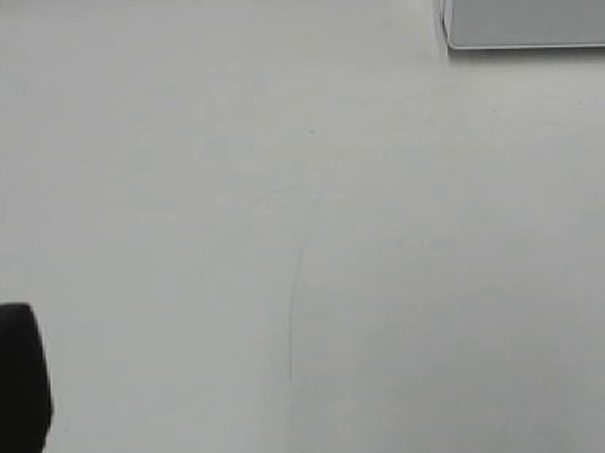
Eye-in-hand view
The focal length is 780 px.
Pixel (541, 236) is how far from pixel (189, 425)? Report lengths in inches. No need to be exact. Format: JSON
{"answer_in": 9}
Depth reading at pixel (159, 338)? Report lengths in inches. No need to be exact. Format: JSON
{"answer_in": 17}
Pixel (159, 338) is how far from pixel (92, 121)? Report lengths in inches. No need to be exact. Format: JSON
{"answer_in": 7}
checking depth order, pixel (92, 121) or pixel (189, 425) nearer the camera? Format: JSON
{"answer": "pixel (189, 425)"}
